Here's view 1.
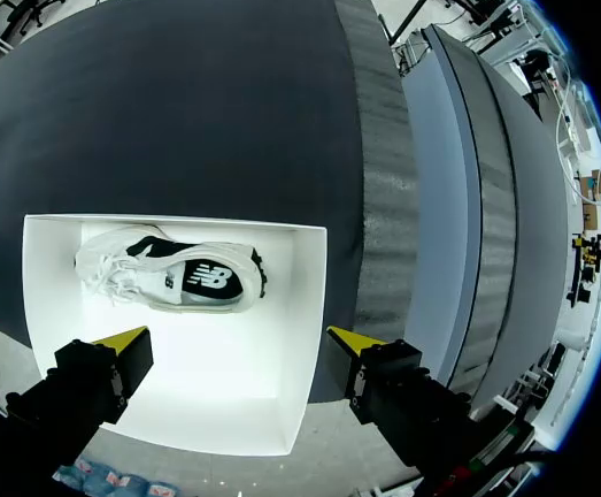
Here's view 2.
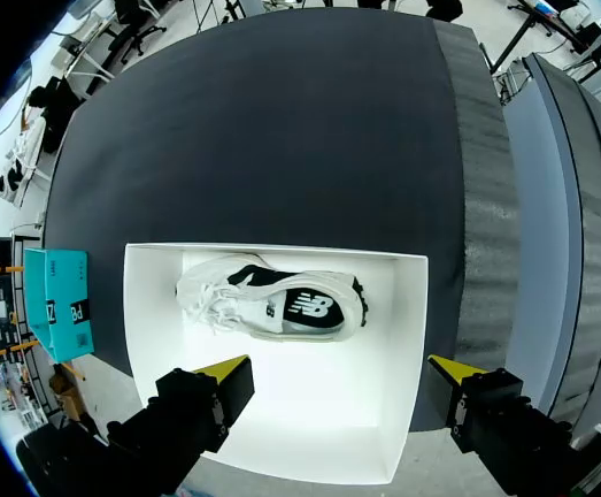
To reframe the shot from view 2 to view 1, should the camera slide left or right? right
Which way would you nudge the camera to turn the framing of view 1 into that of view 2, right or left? left
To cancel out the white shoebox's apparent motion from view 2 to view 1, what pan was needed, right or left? left
